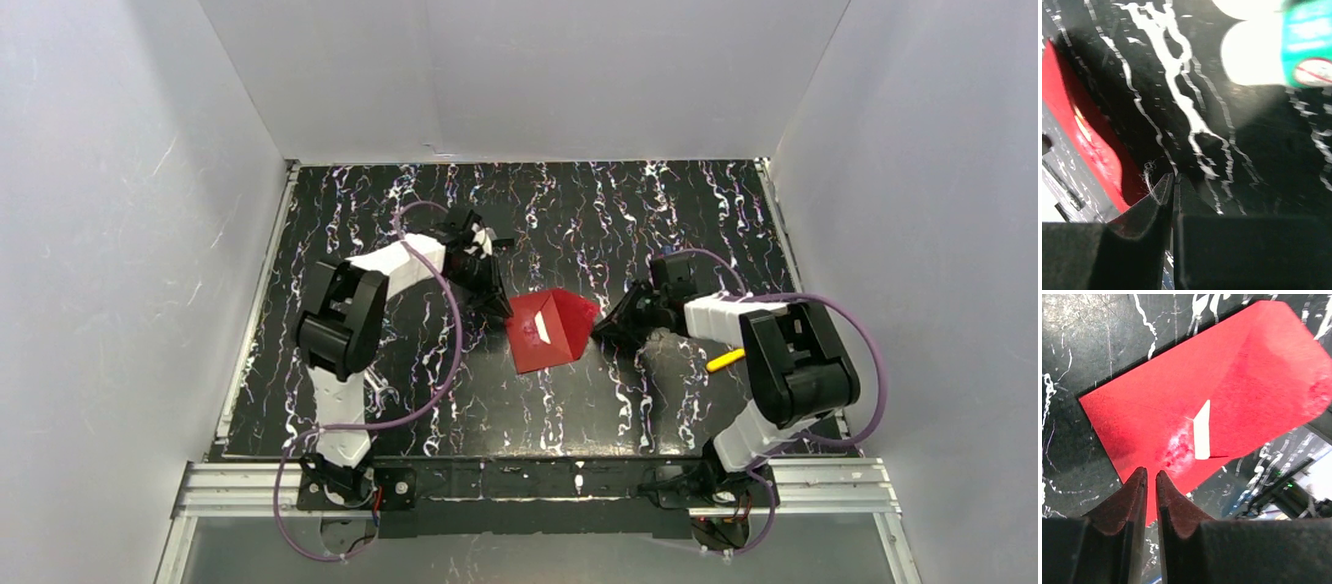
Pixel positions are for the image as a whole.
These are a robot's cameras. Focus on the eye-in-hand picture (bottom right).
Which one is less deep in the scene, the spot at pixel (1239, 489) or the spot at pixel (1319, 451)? The spot at pixel (1239, 489)
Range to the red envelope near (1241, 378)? 18.4 centimeters
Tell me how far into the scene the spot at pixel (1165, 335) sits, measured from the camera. 12.3 centimeters
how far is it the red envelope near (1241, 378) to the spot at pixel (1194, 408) 4.1 centimeters
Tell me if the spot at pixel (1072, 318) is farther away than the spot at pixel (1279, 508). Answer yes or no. No
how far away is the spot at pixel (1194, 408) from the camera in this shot 17.1 centimeters
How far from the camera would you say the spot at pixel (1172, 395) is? 14.9 centimeters
